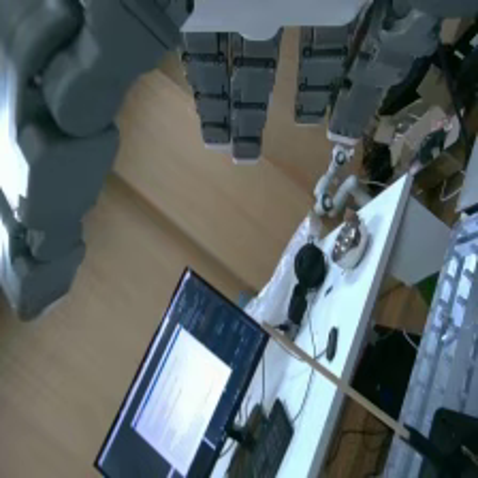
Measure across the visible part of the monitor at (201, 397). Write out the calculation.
True span: about 32.0 cm
Endpoints: (140, 369), (235, 413)
Span in pixels = sqrt((235 - 140)^2 + (413 - 369)^2) = 105 px
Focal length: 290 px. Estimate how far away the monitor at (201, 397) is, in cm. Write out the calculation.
Distance from the camera = focal length * true span / span in pixels = 290 * 32.0 / 105 = 88.4 cm
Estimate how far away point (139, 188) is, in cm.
260.4
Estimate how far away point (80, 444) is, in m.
2.346
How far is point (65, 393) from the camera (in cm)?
240.5
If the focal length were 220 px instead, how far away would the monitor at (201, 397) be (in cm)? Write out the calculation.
Distance from the camera = focal length * true span / span in pixels = 220 * 32.0 / 105 = 67.0 cm
